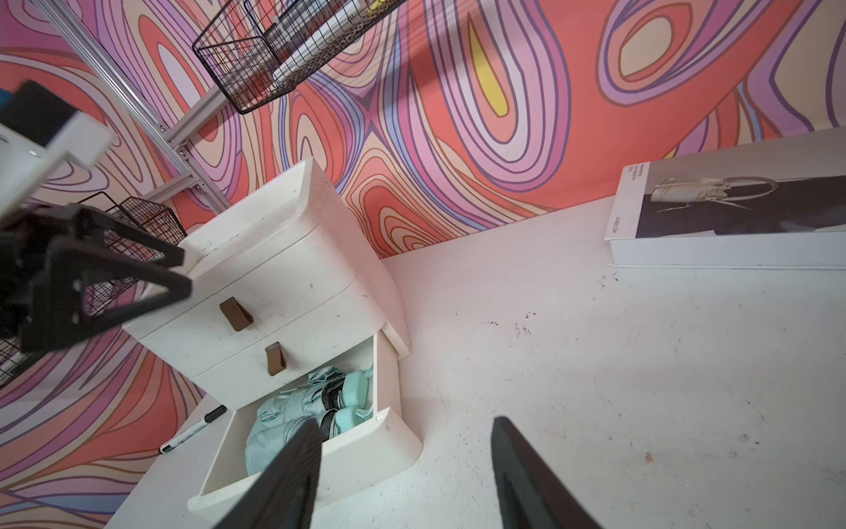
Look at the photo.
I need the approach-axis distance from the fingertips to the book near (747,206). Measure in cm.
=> I'd say 24.7 cm.
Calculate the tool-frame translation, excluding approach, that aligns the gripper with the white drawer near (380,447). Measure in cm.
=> You'd move 3.1 cm left and 21.0 cm down.
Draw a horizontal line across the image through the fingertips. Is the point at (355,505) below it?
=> Yes.
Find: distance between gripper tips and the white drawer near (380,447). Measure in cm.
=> The white drawer near (380,447) is 25.1 cm away.
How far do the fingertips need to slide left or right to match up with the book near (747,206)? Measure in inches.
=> 14.1 in right, more or less.
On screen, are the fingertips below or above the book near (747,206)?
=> In the frame, the fingertips are below the book near (747,206).
